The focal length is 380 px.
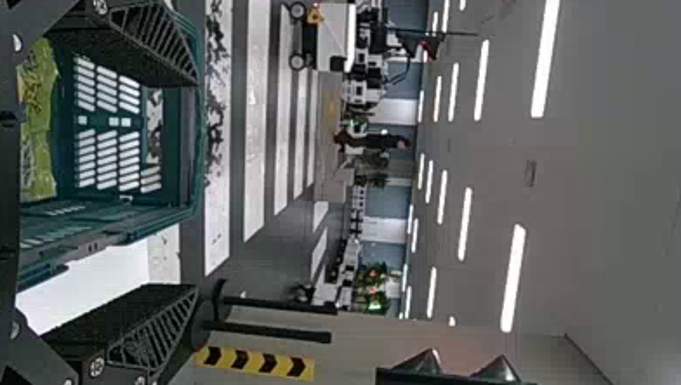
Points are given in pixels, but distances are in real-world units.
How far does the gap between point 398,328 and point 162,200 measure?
9.518ft

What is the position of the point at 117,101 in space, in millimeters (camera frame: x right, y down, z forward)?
(-247, -101, 410)

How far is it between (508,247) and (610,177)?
196.9 centimetres

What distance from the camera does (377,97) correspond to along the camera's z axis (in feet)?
32.32

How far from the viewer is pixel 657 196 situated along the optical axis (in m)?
2.16

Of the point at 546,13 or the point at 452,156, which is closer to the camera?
the point at 546,13

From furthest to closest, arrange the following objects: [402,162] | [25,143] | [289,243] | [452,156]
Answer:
1. [402,162]
2. [452,156]
3. [289,243]
4. [25,143]

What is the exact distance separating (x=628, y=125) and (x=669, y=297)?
1087 millimetres

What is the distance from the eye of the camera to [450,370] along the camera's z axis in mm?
2515

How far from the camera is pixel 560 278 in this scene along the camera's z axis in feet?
10.35

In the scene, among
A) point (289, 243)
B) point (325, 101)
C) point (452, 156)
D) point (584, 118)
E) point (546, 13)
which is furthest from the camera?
point (452, 156)

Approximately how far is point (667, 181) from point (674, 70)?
626 millimetres

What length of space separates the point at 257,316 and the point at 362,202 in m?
10.76

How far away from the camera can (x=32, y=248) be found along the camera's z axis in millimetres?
245

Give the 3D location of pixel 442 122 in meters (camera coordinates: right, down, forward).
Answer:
(2.532, -1.758, 9.393)

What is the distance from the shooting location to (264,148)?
362.1 centimetres

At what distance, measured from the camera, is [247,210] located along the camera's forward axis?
328.4cm

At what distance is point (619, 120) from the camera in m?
2.54

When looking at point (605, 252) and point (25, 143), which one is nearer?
point (25, 143)

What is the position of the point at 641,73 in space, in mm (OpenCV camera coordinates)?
(1896, -750, 2359)

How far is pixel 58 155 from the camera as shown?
40.9 centimetres

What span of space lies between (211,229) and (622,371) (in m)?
2.77

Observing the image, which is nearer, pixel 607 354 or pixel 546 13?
pixel 607 354
